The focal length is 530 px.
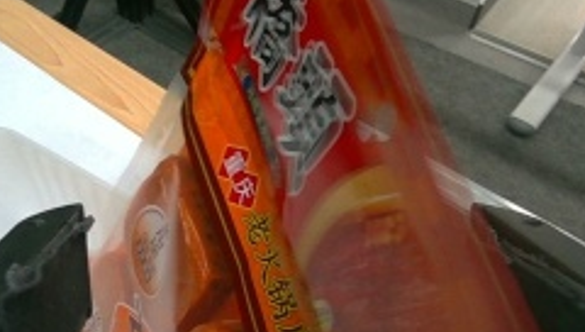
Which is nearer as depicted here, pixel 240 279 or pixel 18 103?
pixel 240 279

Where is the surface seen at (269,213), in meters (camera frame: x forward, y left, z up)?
(0.160, 0.007, -0.015)

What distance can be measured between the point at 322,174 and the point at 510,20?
169.2 cm

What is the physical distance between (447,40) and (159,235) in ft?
5.03

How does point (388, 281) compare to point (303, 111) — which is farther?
point (303, 111)

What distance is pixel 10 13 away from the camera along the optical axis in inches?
20.61

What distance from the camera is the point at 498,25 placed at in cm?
164.0

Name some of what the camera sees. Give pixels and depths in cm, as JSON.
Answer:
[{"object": "orange packet", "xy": [325, 257], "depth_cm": 13.3}]

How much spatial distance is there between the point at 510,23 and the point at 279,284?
1.68 meters

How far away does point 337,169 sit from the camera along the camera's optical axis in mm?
132

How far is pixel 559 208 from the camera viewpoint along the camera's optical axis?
1.24 m

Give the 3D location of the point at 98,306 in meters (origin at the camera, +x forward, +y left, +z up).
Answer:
(0.239, 0.092, -0.066)

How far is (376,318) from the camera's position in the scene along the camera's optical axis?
117 millimetres

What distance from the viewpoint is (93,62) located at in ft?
1.61

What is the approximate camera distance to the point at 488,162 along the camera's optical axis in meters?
1.31

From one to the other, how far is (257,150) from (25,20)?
1.504 ft

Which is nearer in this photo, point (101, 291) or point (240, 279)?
point (240, 279)

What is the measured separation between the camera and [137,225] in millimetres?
212
